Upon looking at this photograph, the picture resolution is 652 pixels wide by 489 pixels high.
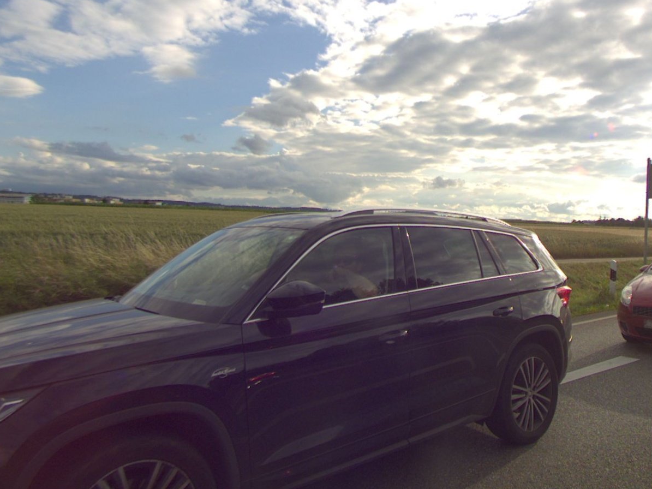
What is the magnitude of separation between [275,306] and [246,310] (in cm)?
43

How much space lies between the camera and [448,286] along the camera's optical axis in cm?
347

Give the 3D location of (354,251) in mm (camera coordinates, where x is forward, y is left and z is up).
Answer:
(3426, -183, -41)

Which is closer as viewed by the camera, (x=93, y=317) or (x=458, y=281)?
(x=458, y=281)

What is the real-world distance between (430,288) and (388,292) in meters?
0.29

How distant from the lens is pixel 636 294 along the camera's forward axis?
6.79 m

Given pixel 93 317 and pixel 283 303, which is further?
pixel 283 303

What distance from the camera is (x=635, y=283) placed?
23.1ft

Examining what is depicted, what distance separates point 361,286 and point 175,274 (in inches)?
54.5

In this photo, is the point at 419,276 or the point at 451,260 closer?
the point at 419,276

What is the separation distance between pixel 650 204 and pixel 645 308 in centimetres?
1044

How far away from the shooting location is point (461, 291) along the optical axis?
341cm

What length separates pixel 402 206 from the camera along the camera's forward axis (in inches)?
137

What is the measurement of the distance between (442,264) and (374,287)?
102 cm

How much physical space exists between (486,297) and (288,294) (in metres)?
1.41

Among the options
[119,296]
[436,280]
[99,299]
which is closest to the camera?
[119,296]

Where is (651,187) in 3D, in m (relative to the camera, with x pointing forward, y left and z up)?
(15.25, -9.61, 1.62)

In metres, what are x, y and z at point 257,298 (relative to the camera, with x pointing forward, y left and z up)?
(4.33, 0.53, -0.41)

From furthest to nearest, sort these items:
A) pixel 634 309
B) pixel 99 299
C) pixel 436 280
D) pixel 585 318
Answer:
pixel 585 318, pixel 634 309, pixel 436 280, pixel 99 299

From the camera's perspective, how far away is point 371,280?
10.6 ft

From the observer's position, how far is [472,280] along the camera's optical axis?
3.51m

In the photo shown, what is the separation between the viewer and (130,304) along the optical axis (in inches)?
125

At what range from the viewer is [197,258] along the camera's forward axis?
12.6 ft
